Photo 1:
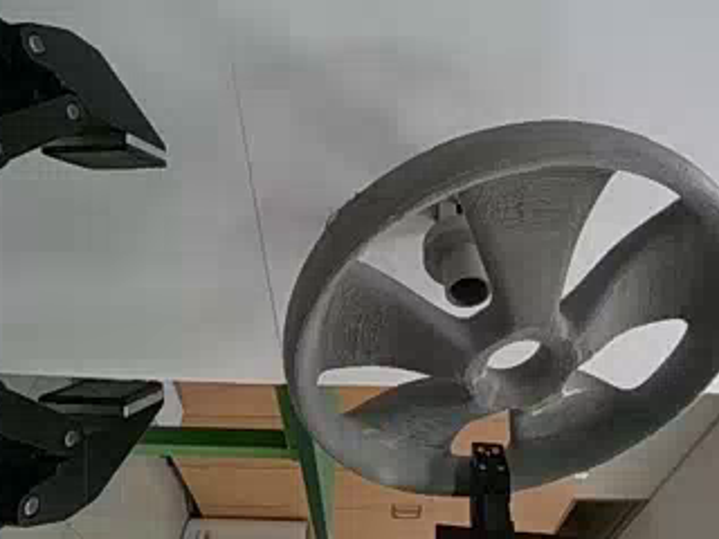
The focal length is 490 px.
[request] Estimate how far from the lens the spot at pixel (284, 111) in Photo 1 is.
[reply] Depth: 16.6 inches.
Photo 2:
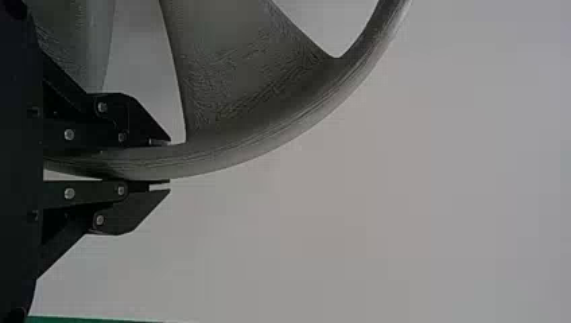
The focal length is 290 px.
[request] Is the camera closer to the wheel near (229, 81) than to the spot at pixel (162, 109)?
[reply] Yes.
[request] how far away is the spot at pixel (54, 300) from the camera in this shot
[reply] Close to 10.0 inches.
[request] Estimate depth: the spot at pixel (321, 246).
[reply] The spot at pixel (321, 246) sits about 10.5 inches away.
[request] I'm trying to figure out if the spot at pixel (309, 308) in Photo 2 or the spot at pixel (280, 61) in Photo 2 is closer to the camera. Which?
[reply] The nearer one is the spot at pixel (280, 61) in Photo 2.
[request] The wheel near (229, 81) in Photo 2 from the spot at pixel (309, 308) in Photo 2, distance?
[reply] Close to 8.7 inches.
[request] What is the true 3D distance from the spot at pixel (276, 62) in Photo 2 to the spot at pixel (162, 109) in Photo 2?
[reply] I'd say 5.9 inches.
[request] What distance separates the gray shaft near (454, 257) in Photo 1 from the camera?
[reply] Maybe 15.8 inches.
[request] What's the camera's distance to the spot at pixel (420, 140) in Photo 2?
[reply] Close to 10.5 inches.
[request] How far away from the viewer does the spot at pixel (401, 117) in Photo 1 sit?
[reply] I'd say 16.5 inches.
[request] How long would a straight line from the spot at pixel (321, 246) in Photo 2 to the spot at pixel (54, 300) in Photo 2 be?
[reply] Somewhere around 9.5 inches.
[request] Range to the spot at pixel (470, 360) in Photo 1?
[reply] That's 11.7 inches.
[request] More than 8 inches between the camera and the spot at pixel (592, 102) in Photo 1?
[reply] Yes.
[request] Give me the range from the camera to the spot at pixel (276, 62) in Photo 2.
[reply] It's roughly 5.7 inches from the lens.
